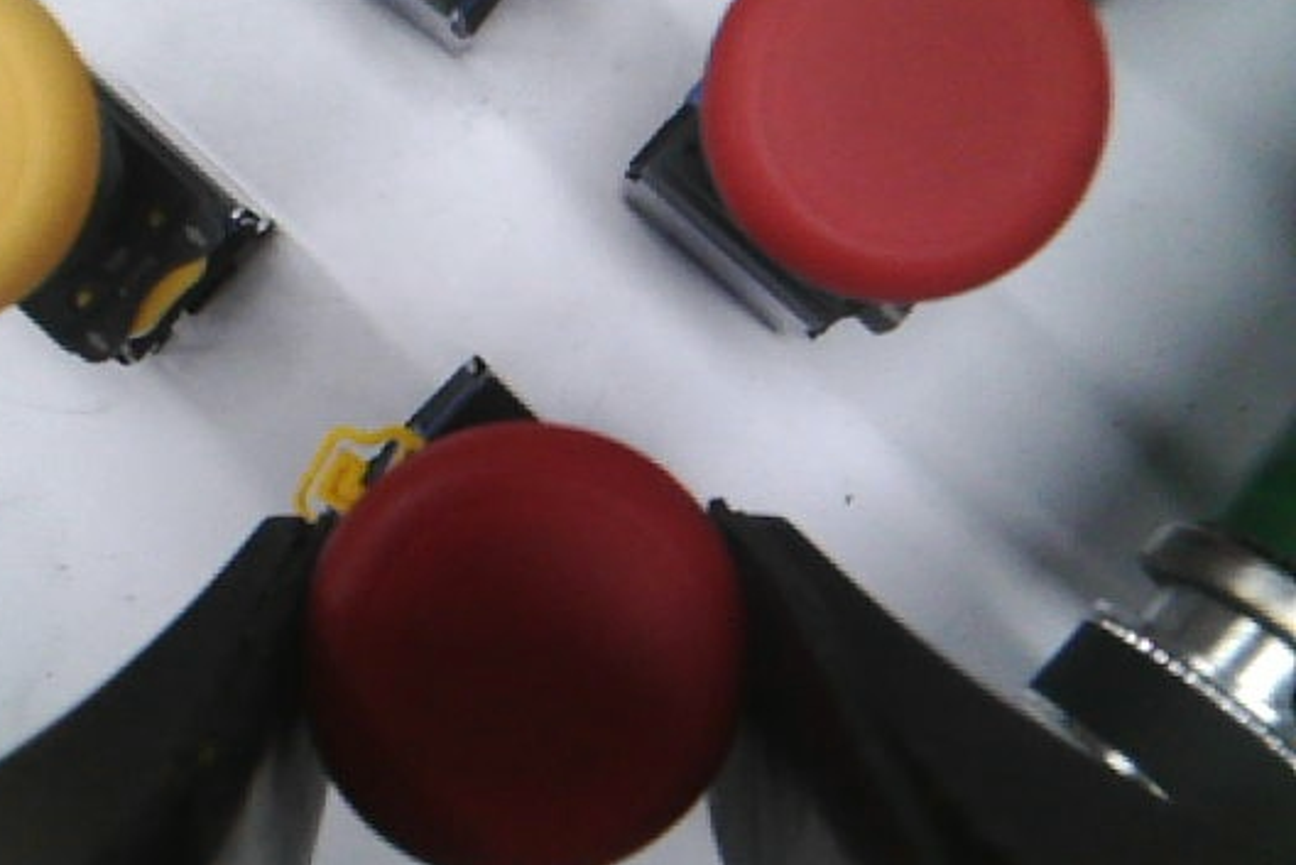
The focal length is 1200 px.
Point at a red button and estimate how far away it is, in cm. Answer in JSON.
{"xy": [907, 86], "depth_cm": 11.4}
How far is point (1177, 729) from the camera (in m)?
0.116
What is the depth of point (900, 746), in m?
0.077
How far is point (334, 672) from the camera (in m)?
0.102
